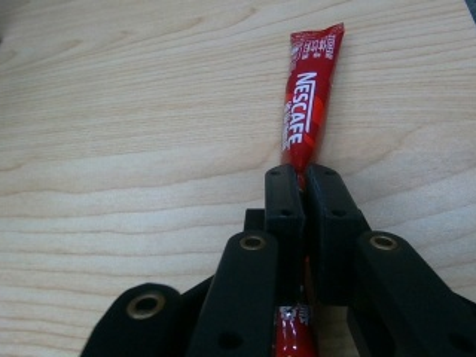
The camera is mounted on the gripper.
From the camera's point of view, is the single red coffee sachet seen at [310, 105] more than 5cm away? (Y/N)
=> Y
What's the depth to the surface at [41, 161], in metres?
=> It's roughly 0.173m from the lens.
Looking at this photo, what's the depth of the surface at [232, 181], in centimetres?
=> About 13.6cm.
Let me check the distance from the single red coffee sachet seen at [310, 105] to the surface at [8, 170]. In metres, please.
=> roughly 0.158m
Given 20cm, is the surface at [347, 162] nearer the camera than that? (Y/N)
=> Y
